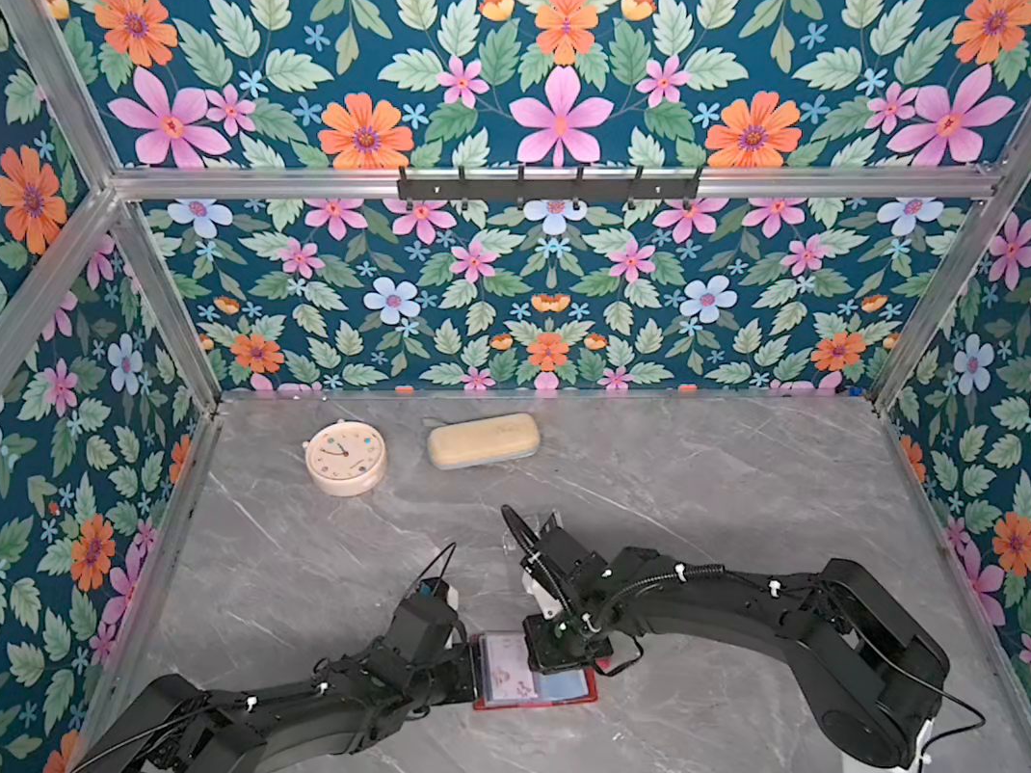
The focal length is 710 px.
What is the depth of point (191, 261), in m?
1.062
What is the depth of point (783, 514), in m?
1.077
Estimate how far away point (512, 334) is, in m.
1.175
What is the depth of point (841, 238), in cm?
103.5
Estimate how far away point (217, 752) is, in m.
0.456
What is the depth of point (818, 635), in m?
0.504
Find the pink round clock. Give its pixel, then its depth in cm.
(344, 457), 111.6 cm
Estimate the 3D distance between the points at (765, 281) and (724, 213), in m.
0.146
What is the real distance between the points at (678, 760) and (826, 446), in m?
0.587
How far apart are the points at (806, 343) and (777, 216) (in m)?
0.247
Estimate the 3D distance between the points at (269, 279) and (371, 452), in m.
0.308
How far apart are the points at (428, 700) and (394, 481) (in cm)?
42.7
